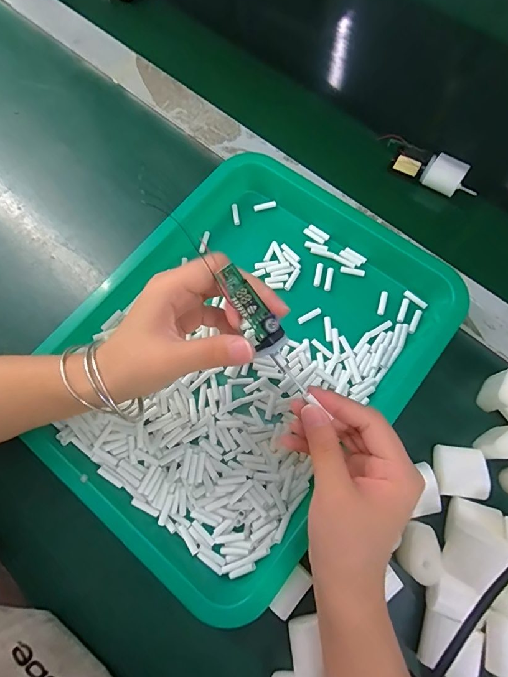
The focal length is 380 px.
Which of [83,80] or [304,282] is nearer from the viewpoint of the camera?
[304,282]

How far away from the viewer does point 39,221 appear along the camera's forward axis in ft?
1.283

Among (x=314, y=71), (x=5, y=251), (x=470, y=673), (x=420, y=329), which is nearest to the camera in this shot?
(x=470, y=673)

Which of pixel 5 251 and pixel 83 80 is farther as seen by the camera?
pixel 83 80

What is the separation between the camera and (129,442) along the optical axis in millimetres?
310

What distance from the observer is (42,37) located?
0.469 m

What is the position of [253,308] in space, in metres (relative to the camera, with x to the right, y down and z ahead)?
(0.000, -0.015, 0.200)

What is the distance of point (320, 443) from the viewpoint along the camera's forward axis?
0.221 metres

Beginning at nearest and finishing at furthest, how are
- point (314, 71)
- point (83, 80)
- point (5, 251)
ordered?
point (5, 251)
point (83, 80)
point (314, 71)

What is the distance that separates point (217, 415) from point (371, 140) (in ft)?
1.144

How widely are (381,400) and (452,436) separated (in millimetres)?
68

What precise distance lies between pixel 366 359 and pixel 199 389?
14.6 cm

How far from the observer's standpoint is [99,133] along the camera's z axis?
430 millimetres

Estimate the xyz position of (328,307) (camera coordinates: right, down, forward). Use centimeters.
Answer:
(6.8, -2.8, 34.5)

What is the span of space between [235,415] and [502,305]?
262 mm

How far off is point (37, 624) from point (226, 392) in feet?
0.660

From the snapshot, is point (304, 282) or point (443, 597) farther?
point (304, 282)

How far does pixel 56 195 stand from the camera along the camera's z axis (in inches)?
15.83

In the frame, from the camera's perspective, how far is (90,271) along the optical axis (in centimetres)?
37.3

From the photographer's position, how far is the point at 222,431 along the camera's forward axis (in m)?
0.313

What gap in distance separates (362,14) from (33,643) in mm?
1163

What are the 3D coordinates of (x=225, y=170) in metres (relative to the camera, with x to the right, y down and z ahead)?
(-0.027, -0.163, 0.366)

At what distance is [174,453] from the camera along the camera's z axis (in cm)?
30.5
